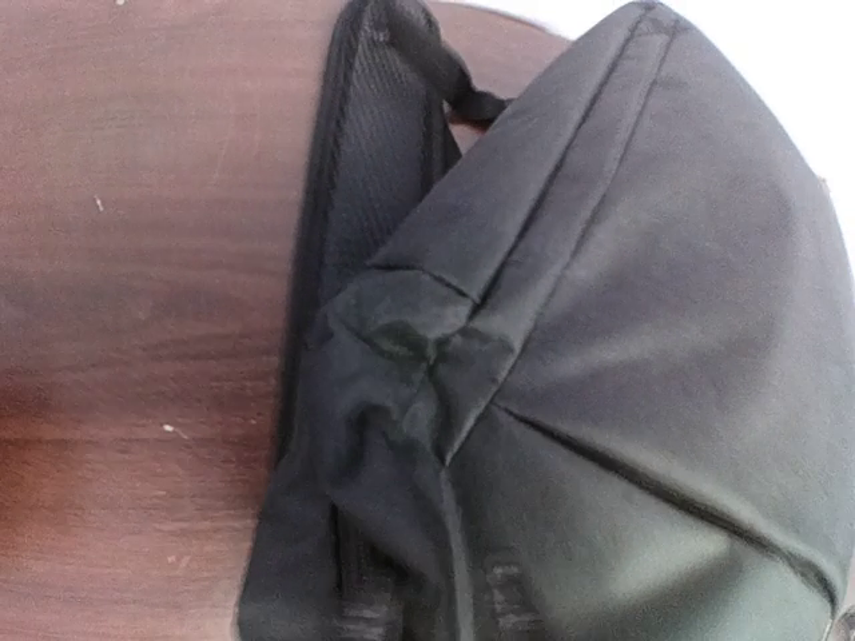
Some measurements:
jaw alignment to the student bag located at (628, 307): 6.0 cm to the right, 3.7 cm up
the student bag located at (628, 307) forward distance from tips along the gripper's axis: 6.7 cm
